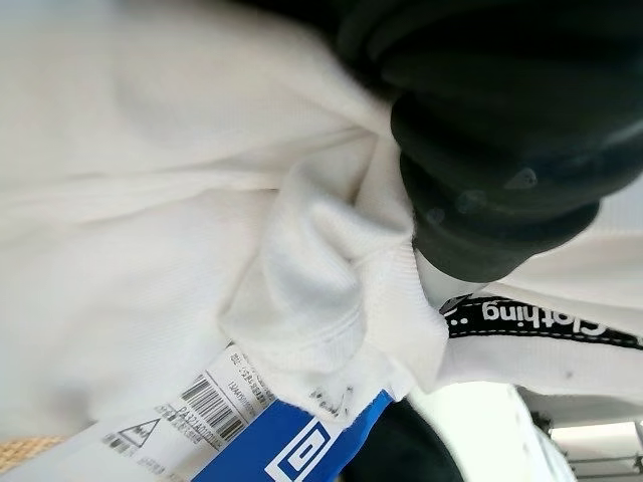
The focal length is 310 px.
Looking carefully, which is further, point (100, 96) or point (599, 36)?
point (100, 96)

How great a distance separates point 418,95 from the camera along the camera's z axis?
2.91 inches

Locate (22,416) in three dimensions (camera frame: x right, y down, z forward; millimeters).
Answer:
(-117, 60, 119)

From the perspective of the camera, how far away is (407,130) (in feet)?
0.261

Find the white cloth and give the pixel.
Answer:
(160, 201)

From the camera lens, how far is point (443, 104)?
7.1 cm

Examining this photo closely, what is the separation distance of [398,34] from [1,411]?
7.03 inches

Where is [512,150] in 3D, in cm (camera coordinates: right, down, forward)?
(4.0, -2.4, 6.9)

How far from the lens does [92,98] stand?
8.5 centimetres

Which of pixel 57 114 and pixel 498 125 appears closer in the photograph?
pixel 498 125

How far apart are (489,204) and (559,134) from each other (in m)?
0.023

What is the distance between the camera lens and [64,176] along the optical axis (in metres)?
0.092

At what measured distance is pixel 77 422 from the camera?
12.3cm

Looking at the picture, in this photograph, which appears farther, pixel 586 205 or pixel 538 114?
pixel 586 205

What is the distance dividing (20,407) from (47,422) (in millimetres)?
11

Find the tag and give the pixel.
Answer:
[301, 447]

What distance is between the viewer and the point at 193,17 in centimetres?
7.7

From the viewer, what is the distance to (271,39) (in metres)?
0.079

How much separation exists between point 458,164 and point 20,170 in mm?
120
